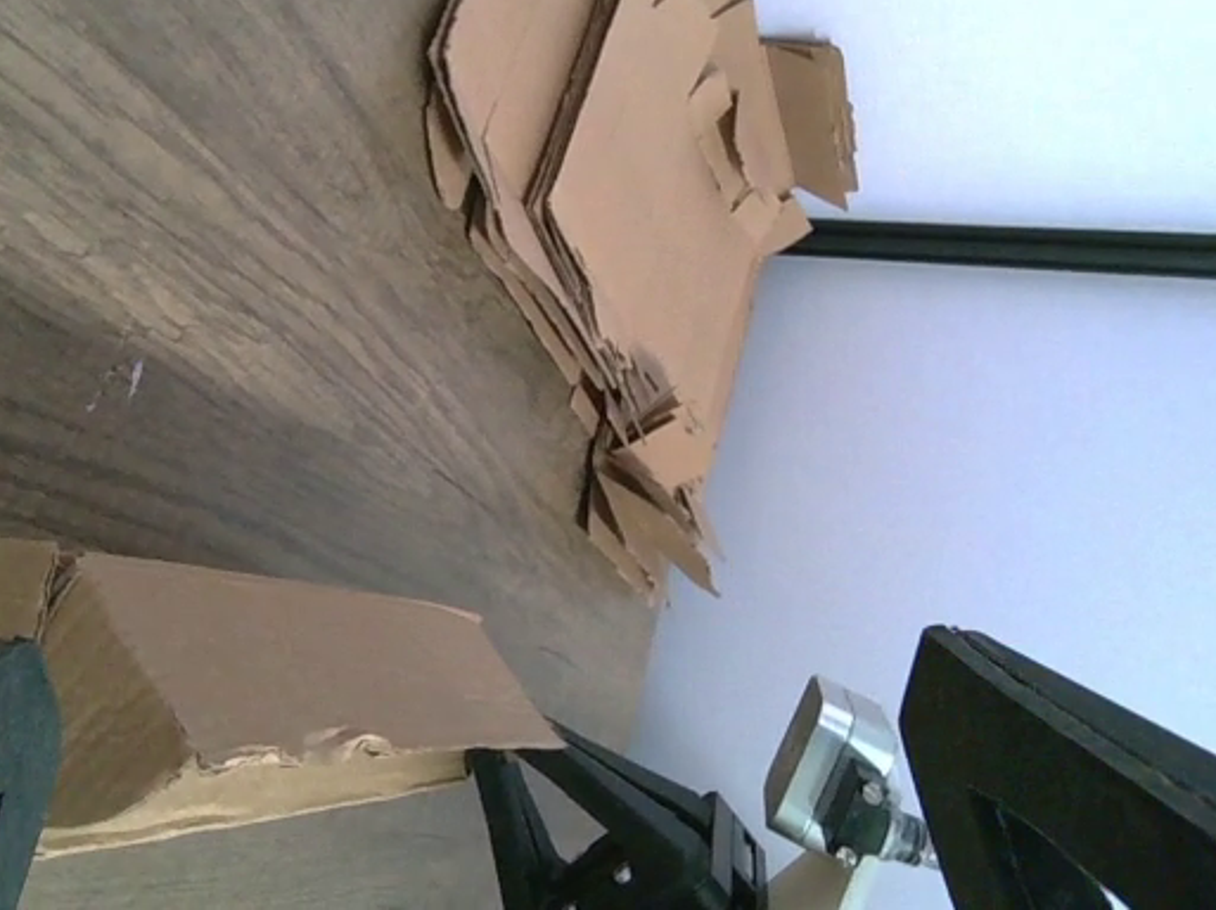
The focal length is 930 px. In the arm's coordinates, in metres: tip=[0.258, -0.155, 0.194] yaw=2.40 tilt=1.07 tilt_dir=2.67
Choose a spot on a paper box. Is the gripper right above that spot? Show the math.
Paper box: at (224, 697)
Where the gripper would land: left of the image
Error right in the image ≈ 0.032 m
Error up in the image ≈ -0.039 m
Image right, in the arm's axes = (cos(yaw), sin(yaw)) = (cos(2.40), sin(2.40)) = (-0.737, 0.675)
Image up, in the arm's axes = (-sin(yaw), cos(yaw)) = (-0.675, -0.737)
Move = error right × image right + error up × image up = 0.032 × (-0.737, 0.675) + (-0.039) × (-0.675, -0.737) = (0.003, 0.050) m
New position = tip + move = (0.258, -0.155) + (0.003, 0.050) = (0.261, -0.105) m
Length of the move = √(0.003² + 0.050²) = 0.050 m
Lined up (within 0.02 m)? 0.050 ≥ 0.02, so no
